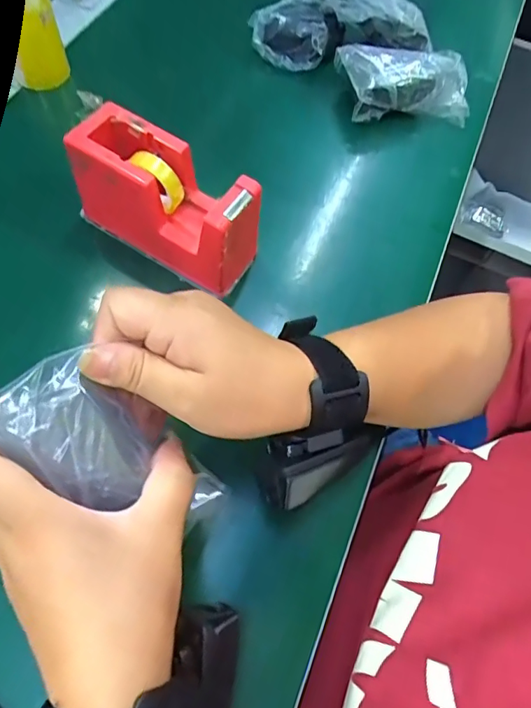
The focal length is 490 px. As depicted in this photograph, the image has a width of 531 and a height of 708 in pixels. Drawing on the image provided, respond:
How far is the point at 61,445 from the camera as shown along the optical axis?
21.3cm

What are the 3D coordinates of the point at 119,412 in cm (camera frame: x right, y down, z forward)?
(-6.7, 2.7, 22.8)

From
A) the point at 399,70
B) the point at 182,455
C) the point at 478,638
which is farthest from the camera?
the point at 399,70

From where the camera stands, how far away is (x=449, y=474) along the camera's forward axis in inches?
10.76

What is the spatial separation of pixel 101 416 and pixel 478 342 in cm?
21.3

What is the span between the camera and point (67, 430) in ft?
0.695

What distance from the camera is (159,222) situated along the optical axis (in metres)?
0.338

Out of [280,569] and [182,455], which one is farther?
[280,569]

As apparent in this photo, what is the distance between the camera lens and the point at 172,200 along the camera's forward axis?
0.327m

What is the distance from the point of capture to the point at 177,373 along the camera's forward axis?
216 mm

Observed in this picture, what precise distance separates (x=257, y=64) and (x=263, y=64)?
0.010 meters

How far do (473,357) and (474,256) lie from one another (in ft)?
1.033

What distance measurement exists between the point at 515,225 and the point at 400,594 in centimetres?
83.6

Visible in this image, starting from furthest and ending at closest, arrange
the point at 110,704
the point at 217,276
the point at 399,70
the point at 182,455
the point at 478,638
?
1. the point at 399,70
2. the point at 217,276
3. the point at 182,455
4. the point at 478,638
5. the point at 110,704

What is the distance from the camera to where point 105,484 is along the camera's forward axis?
0.223 meters

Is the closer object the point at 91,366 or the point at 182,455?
the point at 91,366

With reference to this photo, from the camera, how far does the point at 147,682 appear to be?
7.18 inches

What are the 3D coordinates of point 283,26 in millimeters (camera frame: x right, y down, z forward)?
(18, -321, 483)

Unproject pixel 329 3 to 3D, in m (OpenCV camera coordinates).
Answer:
(0.061, -0.338, 0.474)

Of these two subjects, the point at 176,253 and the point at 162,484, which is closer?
the point at 162,484

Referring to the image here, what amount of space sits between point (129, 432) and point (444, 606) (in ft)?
0.543

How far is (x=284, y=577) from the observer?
0.946 ft

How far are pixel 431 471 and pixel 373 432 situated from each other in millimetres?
187
